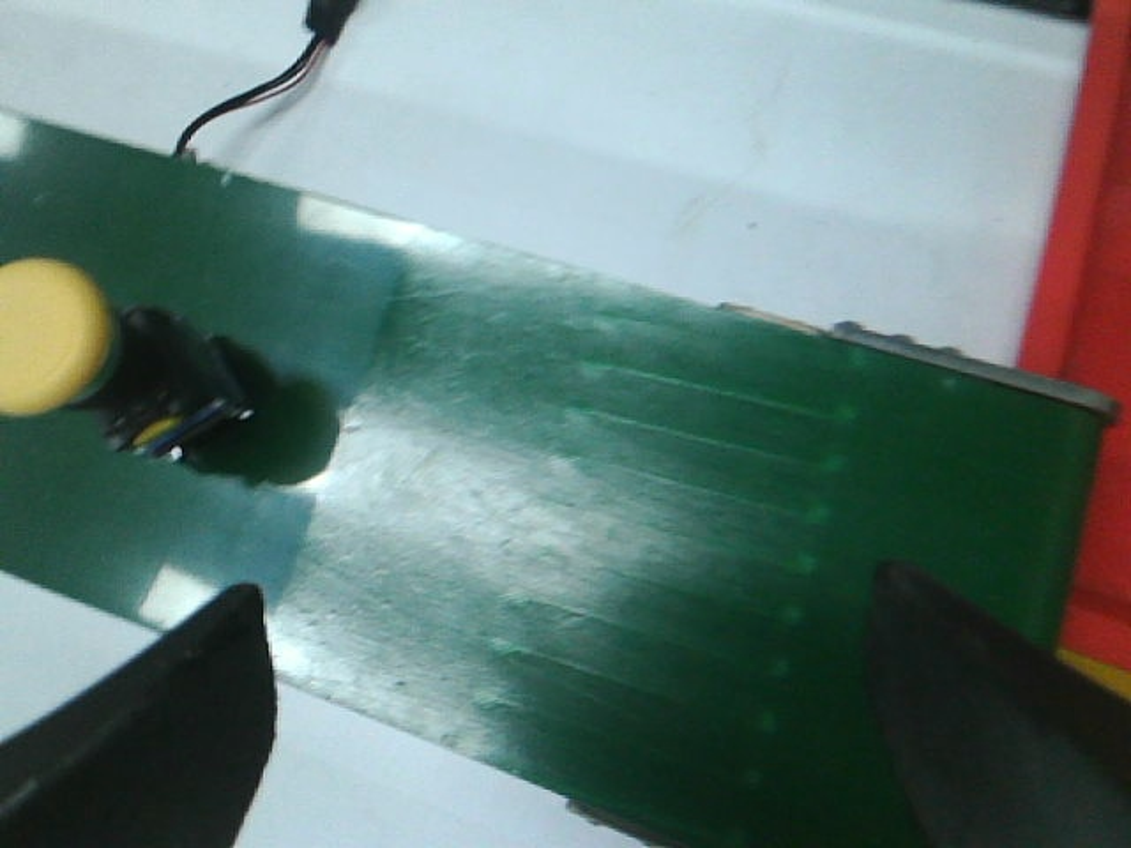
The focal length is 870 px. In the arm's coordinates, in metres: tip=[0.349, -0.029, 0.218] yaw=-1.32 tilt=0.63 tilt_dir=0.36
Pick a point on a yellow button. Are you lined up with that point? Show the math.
Yellow button: pixel (57, 318)
Going straight down, the gripper lands at: (617, 641)
Offset right in the picture ≈ -0.121 m
Offset up in the picture ≈ 0.072 m
Picture right, in the arm's axes = (cos(yaw), sin(yaw)) = (cos(-1.32), sin(-1.32)) = (0.248, -0.969)
Picture up, in the arm's axes = (-sin(yaw), cos(yaw)) = (0.969, 0.248)
Move = offset right · picture right + offset up · picture up = -0.121 · (0.248, -0.969) + 0.072 · (0.969, 0.248) = (0.040, 0.135) m
Goal = tip + move = (0.349, -0.029) + (0.040, 0.135) = (0.389, 0.106) m
Length of the move = √(0.040² + 0.135²) = 0.141 m
Lined up (within 0.02 m)? 0.141 ≥ 0.02, so no
